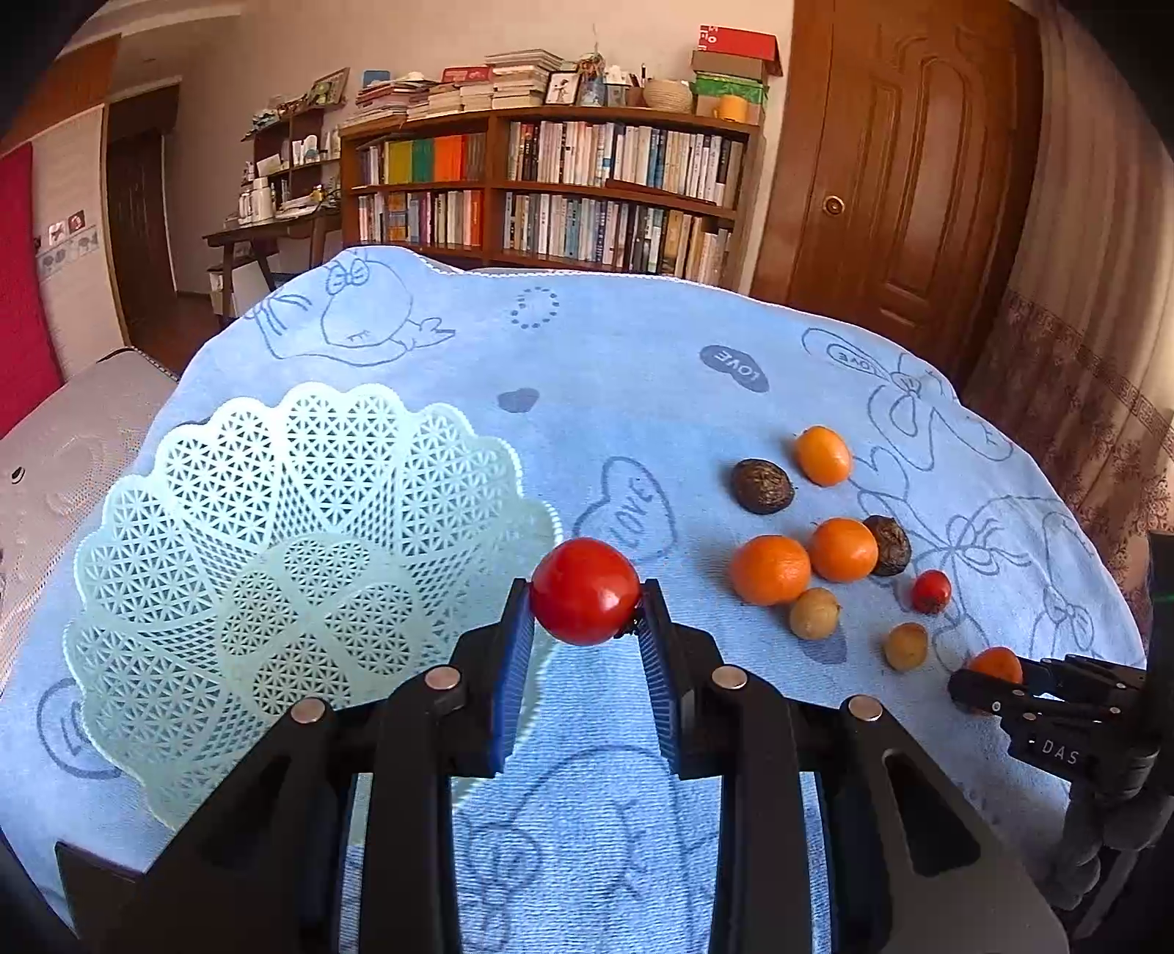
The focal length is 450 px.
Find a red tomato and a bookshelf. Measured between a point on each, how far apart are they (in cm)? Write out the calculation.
Red tomato: pixel (585, 588), depth ≈ 11.4 cm
Bookshelf: pixel (360, 137), depth ≈ 130.7 cm
Offset across the image ≈ 173.0 cm
Depth offset = 130.7 − 11.4 = 119.3 cm
Distance = √(offset across the image² + depth offset²) = √(173.0² + 119.3²) = 210.1 cm
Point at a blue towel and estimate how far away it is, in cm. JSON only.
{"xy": [625, 389], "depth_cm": 35.1}
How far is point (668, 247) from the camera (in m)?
1.216
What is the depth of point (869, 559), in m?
0.214
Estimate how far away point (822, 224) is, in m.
1.106
